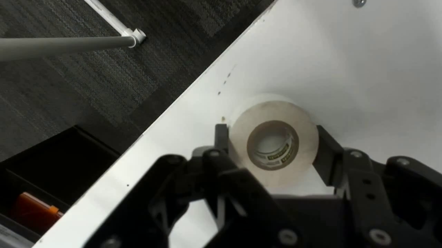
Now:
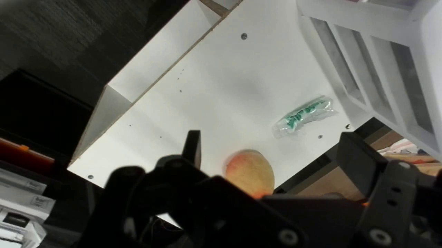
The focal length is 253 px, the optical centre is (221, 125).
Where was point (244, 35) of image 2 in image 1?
[361, 1]
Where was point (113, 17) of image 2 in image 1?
[168, 73]
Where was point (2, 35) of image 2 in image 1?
[67, 94]
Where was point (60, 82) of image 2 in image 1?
[112, 139]
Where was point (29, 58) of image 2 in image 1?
[87, 115]
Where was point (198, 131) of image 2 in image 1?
moved
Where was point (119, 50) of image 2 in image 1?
hidden
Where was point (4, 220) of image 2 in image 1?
out of view
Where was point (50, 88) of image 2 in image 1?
[101, 146]
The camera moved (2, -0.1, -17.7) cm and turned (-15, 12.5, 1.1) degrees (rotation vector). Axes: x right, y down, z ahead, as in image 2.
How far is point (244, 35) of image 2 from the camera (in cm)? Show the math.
Match in image 1: (361, 1)
Lens distortion: small
Corrected for the turn = (361, 1) rotated by (15, -12.5, -1.1) degrees = (310, -80)
Disparity in y = -80 − 35 = -115 px
Pixels from centre = -80 − 125 = -205 px
Depth = (focal length × move down − pixels from centre × move ahead) ÷ disparity = (253 × (-0.1) − (-205) × (-17.7)) ÷ (-115) = (-25.3 − 3628.5) ÷ (-115) = -3653.8 ÷ (-115) = 31.8 cm
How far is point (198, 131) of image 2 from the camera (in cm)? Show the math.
Match in image 1: it moved, so can't triangulate
Estimated depth ≈ 15.1 cm
